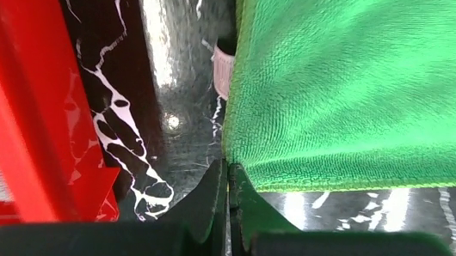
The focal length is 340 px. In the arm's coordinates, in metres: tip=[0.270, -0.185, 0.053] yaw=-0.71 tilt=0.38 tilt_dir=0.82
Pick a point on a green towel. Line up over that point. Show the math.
Green towel: at (368, 85)
Where the gripper would land: (229, 151)
Gap right in the picture ~ 0.068 m
Gap up in the picture ~ 0.030 m
Picture right, in the arm's axes = (cos(yaw), sin(yaw)) = (cos(-0.71), sin(-0.71)) = (0.758, -0.652)
Picture up, in the arm's axes = (-sin(yaw), cos(yaw)) = (0.652, 0.758)
Move = gap right * picture right + gap up * picture up = 0.068 * (0.758, -0.652) + 0.030 * (0.652, 0.758) = (0.071, -0.022) m
Target = tip + move = (0.270, -0.185) + (0.071, -0.022) = (0.341, -0.207) m
Distance to move = sqrt(0.071**2 + (-0.022)**2) = 0.074 m
Lined up to begin with (within 0.02 m)? 0.074 >= 0.02, so no
